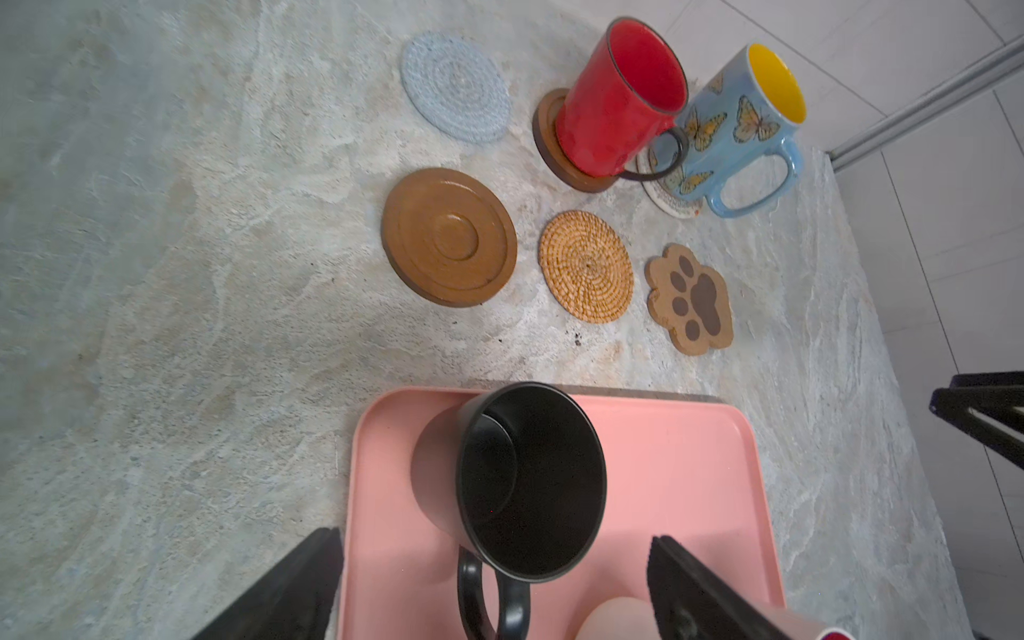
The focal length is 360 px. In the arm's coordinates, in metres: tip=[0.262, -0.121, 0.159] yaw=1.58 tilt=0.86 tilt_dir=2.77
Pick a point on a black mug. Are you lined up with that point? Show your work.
Black mug: at (532, 476)
Going straight down, the gripper lands at: (393, 501)
Offset right in the picture ≈ 0.085 m
Offset up in the picture ≈ 0.013 m
Picture right, in the arm's axes = (cos(yaw), sin(yaw)) = (cos(1.58), sin(1.58)) = (-0.009, 1.000)
Picture up, in the arm's axes = (-sin(yaw), cos(yaw)) = (-1.000, -0.009)
Move = offset right × picture right + offset up × picture up = 0.085 × (-0.009, 1.000) + 0.013 × (-1.000, -0.009) = (-0.014, 0.085) m
Target = tip + move = (0.262, -0.121) + (-0.014, 0.085) = (0.248, -0.036) m
Distance to move = √((-0.014)² + 0.085²) = 0.086 m
Lined up (within 0.02 m)? 0.086 ≥ 0.02, so no
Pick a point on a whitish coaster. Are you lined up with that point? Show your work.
Whitish coaster: at (673, 201)
Going straight down, the gripper lands at: (393, 501)
Offset right in the picture ≈ 0.291 m
Offset up in the picture ≈ 0.290 m
Picture right, in the arm's axes = (cos(yaw), sin(yaw)) = (cos(1.58), sin(1.58)) = (-0.009, 1.000)
Picture up, in the arm's axes = (-sin(yaw), cos(yaw)) = (-1.000, -0.009)
Move = offset right × picture right + offset up × picture up = 0.291 × (-0.009, 1.000) + 0.290 × (-1.000, -0.009) = (-0.293, 0.288) m
Target = tip + move = (0.262, -0.121) + (-0.293, 0.288) = (-0.031, 0.167) m
Distance to move = √((-0.293)² + 0.288²) = 0.411 m
Lined up (within 0.02 m)? 0.411 ≥ 0.02, so no
